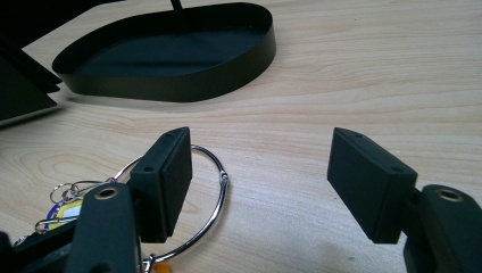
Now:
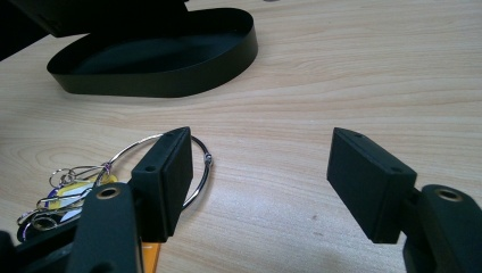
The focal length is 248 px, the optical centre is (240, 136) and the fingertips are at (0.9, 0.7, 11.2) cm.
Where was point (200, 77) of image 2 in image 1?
[214, 82]
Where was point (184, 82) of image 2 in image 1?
[197, 86]
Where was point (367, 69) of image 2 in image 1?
[403, 76]
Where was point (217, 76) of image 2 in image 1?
[232, 80]
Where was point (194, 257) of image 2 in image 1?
out of view
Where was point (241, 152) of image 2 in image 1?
[260, 172]
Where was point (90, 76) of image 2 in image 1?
[96, 77]
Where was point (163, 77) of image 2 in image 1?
[173, 81]
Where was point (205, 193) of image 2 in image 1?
[220, 218]
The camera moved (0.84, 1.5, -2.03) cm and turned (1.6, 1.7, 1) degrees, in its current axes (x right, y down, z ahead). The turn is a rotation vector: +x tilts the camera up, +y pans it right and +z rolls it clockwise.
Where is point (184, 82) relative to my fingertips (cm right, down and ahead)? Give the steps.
Same point in image 1: (197, 86)
Lens distortion: small
Without the rotation = (197, 86) rotated by (-1.6, -1.7, -1) degrees = (189, 94)
Parallax in y = 94 - 82 = 12 px
Pixels from centre = 94 - 136 = -42 px
Depth = (focal length × move down - pixels from centre × move ahead) / parallax = (248 × 1.5 - (-42) × (-2.03)) / 12 = (372 - 85.26) / 12 = 286.74 / 12 = 23.9 cm
Right of the camera = (x - centre x) × depth / focal length = (184 - 240) × 23.9 / 248 = -5.4 cm
Down from the camera = (y - centre y) × depth / focal length = (82 - 136) × 23.9 / 248 = -5.2 cm
Offset = (right, down, depth) - fingertips = (-5.4, -5.2, 23.9) - (0.9, 0.7, 11.2) = (-6.3, -5.9, 12.7) cm
Would the fingertips close on that exact spot? no
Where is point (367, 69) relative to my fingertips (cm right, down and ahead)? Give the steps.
Same point in image 1: (403, 76)
Lens distortion: small
Without the rotation = (403, 76) rotated by (-1.6, -1.7, -1) degrees = (391, 82)
Parallax in x = 391 - 367 = 24 px
Pixels from centre = 391 - 240 = 151 px
Depth = (focal length × move right - pixels from centre × move ahead) / parallax = (248 × 0.84 - 151 × (-2.03)) / 24 = (208.32 - (-306.53)) / 24 = 514.85 / 24 = 21.5 cm
Right of the camera = (x - centre x) × depth / focal length = (367 - 240) × 21.5 / 248 = 11.0 cm
Down from the camera = (y - centre y) × depth / focal length = (69 - 136) × 21.5 / 248 = -5.8 cm
Offset = (right, down, depth) - fingertips = (11.0, -5.8, 21.5) - (0.9, 0.7, 11.2) = (10.1, -6.5, 10.3) cm
Would the fingertips close on that exact spot? no
